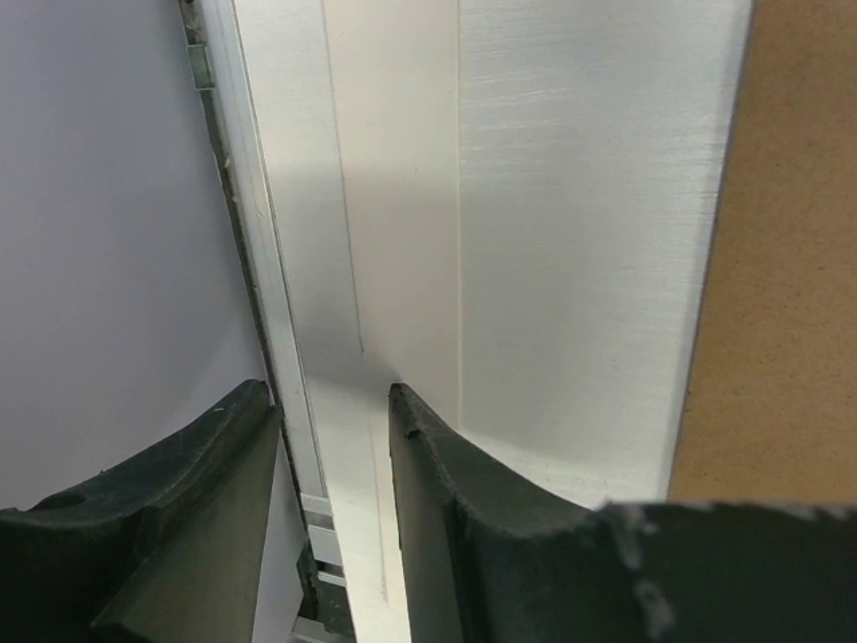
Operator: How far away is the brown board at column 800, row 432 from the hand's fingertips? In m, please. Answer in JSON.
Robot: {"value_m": 0.103}
